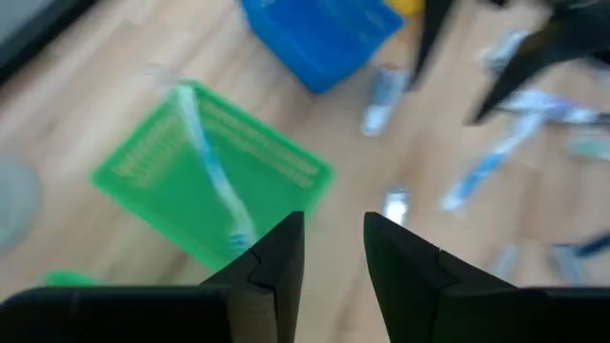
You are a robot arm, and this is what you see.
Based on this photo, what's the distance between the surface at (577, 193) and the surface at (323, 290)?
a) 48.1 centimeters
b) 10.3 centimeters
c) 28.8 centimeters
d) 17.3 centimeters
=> c
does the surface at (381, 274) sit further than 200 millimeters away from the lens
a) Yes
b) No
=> b
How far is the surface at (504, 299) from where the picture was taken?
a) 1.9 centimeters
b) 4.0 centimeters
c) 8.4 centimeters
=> b
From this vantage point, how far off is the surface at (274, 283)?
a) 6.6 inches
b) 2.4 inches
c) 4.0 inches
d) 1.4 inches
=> b
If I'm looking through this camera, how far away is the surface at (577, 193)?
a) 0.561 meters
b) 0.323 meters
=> b
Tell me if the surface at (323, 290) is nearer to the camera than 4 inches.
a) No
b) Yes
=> a
